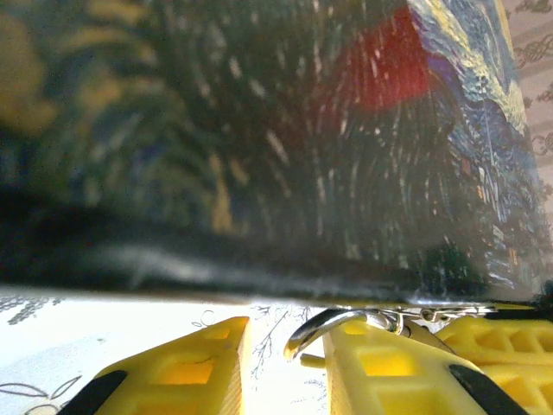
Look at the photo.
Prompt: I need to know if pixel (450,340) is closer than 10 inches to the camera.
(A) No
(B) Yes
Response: (B) Yes

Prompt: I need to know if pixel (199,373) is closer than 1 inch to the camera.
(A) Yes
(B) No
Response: (B) No

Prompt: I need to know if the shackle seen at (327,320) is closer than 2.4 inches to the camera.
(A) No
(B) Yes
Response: (A) No

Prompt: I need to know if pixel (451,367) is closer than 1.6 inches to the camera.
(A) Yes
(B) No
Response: (B) No

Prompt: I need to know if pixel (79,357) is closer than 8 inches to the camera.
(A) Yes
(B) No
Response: (A) Yes

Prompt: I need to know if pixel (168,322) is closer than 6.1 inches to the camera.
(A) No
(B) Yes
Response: (B) Yes

